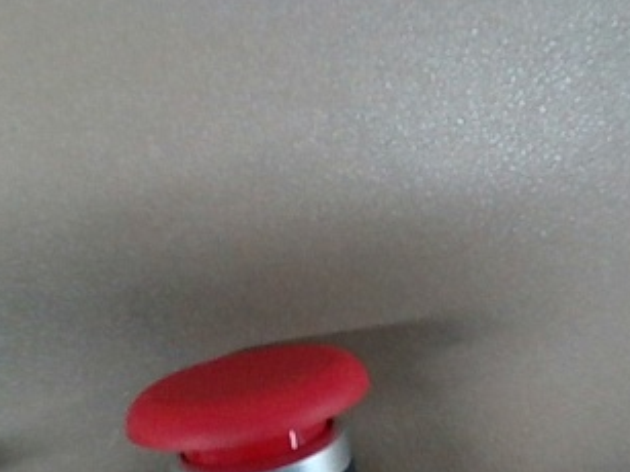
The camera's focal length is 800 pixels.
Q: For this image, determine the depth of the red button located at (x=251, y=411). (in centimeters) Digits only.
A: 12.3
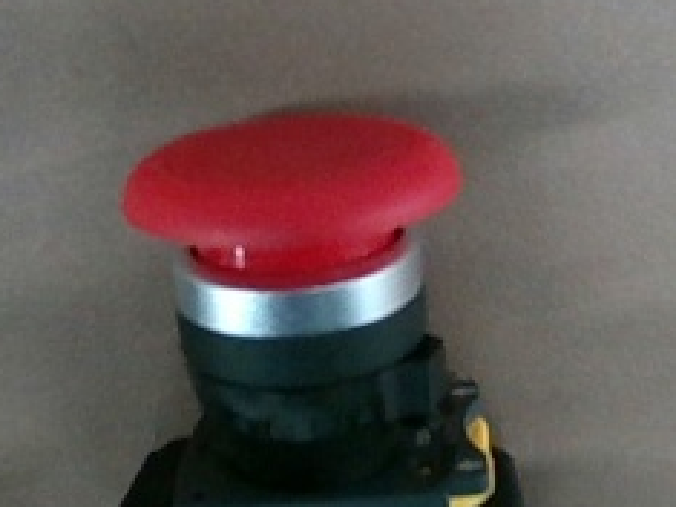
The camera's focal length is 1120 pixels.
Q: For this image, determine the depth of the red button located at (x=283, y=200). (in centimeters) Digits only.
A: 12.4
